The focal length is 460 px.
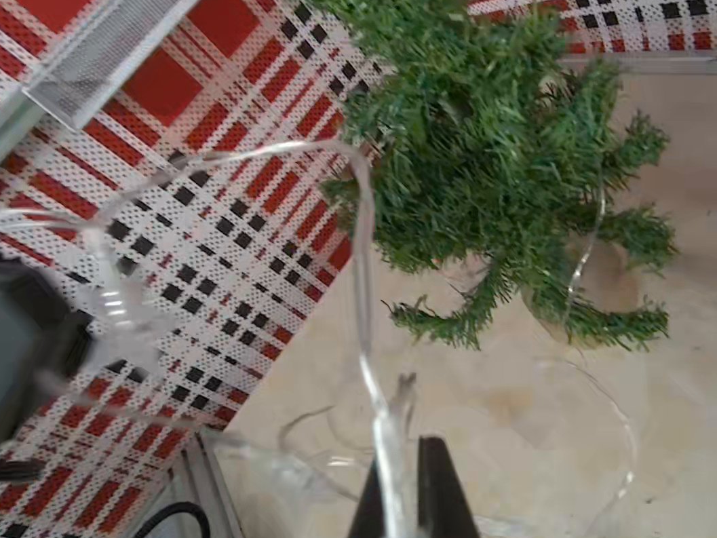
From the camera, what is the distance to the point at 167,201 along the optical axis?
2.076ft

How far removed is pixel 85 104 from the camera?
1.593 ft

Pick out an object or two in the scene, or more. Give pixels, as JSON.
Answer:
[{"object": "string light", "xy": [367, 257]}]

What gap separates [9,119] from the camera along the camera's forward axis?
0.513 metres

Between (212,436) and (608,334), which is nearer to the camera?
(608,334)

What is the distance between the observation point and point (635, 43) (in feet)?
1.864

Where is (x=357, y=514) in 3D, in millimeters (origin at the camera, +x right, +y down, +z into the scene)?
(0, 36, 78)

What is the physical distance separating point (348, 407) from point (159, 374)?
0.984 feet

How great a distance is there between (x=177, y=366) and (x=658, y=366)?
619 millimetres

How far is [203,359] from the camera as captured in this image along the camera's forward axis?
2.399 ft

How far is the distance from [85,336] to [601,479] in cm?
37.2

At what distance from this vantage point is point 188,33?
1.898 ft

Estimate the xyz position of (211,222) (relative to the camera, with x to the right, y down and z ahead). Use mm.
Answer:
(-204, -65, 670)

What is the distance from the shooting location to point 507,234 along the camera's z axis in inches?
11.57

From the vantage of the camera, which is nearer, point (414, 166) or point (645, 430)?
point (414, 166)

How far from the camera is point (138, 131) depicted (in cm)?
58.9

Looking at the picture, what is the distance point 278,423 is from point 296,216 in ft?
0.923

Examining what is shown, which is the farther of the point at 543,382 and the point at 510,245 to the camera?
the point at 543,382
